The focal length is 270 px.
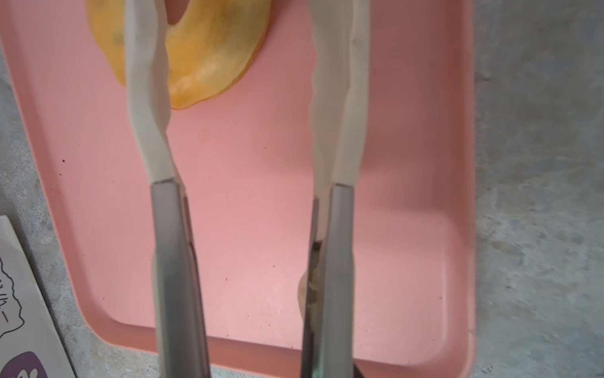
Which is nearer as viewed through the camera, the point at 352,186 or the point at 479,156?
the point at 352,186

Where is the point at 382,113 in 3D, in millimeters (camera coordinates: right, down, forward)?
(34, -30, 126)

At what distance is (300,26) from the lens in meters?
0.126

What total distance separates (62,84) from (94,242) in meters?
0.110

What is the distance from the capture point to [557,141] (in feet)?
0.389

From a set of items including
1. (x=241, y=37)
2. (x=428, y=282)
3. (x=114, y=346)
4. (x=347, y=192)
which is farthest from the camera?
(x=114, y=346)

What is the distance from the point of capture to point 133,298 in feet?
0.622

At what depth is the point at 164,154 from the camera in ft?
0.215

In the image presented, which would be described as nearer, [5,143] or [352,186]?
[352,186]

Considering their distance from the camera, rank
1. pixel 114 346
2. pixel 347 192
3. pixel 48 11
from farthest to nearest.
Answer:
pixel 114 346
pixel 48 11
pixel 347 192

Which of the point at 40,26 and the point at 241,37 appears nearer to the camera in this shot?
the point at 241,37

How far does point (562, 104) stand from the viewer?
0.116 m

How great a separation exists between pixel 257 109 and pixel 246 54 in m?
0.027

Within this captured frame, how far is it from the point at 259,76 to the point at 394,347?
14.7 centimetres

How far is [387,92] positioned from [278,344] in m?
0.143

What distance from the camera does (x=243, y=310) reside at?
0.541 feet

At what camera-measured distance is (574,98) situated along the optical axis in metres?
0.115

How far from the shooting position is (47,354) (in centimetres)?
21.7

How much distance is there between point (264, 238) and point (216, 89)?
0.256 ft

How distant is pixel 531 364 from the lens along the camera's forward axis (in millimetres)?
136

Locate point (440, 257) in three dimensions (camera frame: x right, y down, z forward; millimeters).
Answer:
(61, 29, 132)

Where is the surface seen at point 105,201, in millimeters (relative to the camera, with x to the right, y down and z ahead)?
(-144, 8, 178)

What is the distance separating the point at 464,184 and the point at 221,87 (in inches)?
4.39
